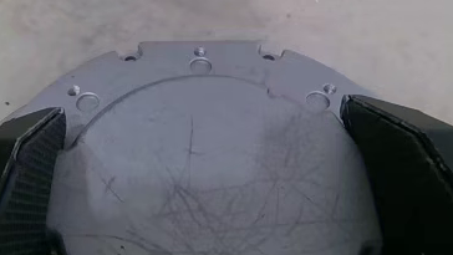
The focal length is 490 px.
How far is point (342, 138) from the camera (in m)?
0.099
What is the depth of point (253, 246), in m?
0.084
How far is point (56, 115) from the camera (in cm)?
10.2
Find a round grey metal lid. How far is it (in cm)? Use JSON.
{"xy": [213, 222], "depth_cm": 8.7}
